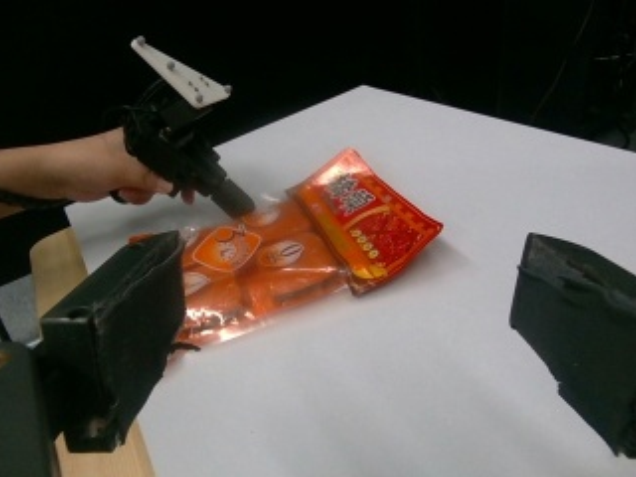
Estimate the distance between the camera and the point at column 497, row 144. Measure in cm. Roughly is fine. 49
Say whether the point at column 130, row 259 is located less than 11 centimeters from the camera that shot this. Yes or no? Yes
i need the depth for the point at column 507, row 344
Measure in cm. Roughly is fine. 28
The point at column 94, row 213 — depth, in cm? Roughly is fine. 52
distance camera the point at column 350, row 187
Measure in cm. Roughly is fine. 41
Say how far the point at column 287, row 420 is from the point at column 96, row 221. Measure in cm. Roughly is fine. 37
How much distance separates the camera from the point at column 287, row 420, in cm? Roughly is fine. 26
